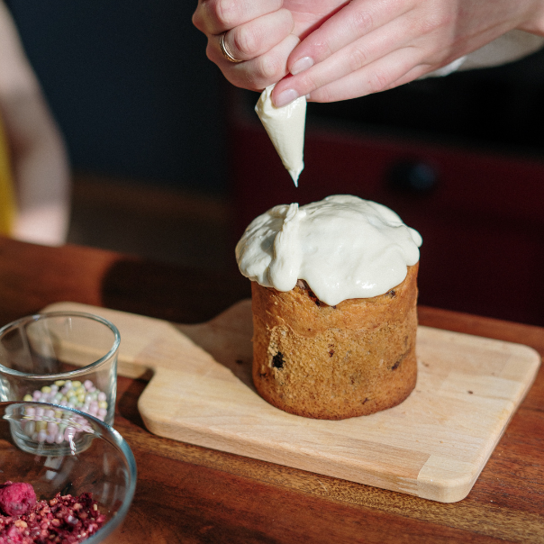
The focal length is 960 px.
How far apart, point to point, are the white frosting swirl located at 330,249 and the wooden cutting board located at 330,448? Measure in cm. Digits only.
10.7
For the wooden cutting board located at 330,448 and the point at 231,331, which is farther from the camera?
point at 231,331
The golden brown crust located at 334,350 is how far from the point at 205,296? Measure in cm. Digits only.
17.0
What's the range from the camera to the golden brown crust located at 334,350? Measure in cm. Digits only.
53.4
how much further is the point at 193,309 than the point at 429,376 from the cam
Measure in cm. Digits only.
9.0
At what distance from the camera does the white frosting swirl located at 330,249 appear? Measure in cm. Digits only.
51.9
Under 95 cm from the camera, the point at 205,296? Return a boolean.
True
